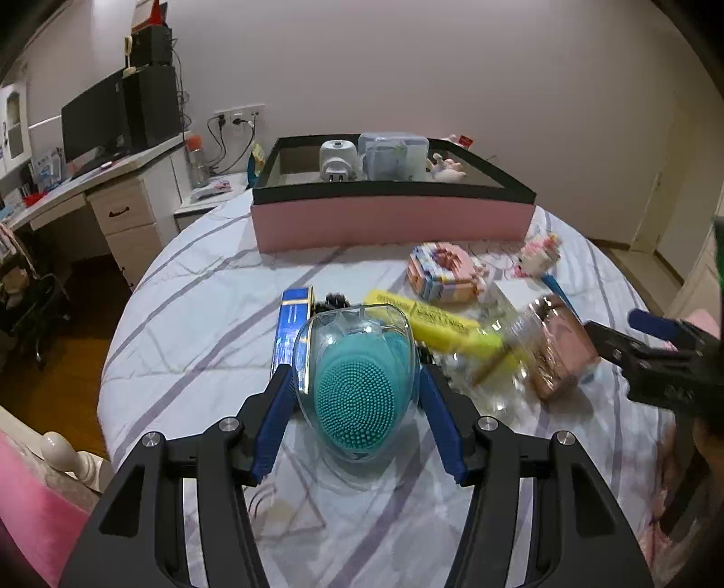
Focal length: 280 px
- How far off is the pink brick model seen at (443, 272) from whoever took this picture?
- Around 18.4 centimetres.
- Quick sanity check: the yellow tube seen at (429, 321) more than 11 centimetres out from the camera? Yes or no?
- Yes.
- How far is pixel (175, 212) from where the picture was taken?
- Around 94.3 centimetres.
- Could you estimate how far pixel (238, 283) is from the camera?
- Around 19.7 centimetres.
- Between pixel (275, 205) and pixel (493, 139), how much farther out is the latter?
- Around 104.0 centimetres.
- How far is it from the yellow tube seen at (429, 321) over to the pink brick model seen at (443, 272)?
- Around 4.2 centimetres.
